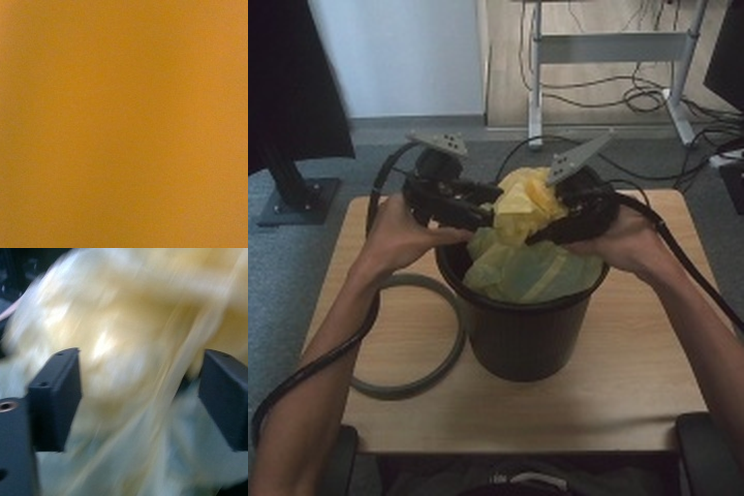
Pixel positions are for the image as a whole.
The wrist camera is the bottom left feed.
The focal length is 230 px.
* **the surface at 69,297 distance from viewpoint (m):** 0.162
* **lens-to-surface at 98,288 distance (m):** 0.153
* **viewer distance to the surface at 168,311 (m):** 0.126
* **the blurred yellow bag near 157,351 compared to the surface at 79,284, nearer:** blurred yellow bag near 157,351
